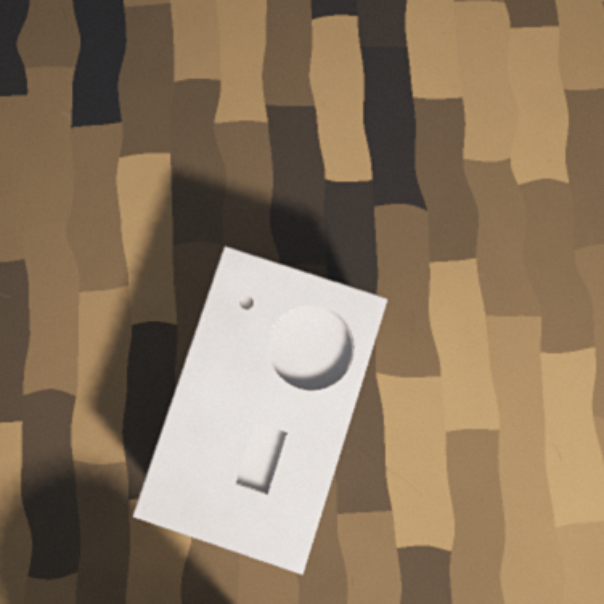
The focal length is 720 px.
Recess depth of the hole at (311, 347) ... 0.3 in
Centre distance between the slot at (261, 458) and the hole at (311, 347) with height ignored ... 1.8 in
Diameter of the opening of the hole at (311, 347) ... 1.3 in
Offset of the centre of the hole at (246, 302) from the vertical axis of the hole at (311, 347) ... 1.2 in
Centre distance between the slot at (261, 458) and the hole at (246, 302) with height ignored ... 2.4 in
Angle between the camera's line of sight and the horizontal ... 83 deg
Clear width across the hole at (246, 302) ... 0.2 in
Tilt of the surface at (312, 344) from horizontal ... 0 deg
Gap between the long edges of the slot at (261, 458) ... 0.5 in
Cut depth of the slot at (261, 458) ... 0.2 in
